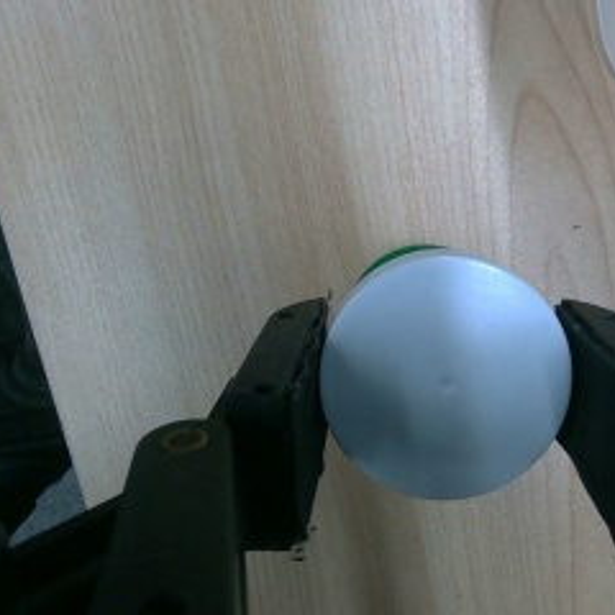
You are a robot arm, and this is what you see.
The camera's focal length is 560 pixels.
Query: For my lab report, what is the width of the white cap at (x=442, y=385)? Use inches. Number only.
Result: 1.5
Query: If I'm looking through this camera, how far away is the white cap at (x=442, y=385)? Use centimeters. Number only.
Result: 8.4
